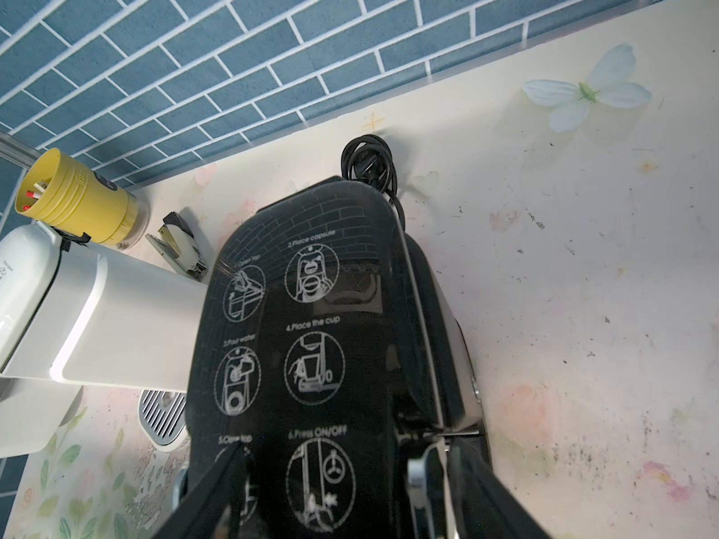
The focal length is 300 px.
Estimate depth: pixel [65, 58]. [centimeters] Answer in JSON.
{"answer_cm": 43.6}
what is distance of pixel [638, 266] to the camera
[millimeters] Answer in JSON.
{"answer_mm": 290}
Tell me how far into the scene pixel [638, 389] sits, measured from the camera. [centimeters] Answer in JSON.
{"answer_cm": 26.0}
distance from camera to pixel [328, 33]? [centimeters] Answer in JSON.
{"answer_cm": 42.5}
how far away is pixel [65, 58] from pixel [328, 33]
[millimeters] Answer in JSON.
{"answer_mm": 399}
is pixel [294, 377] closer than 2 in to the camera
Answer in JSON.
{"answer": false}
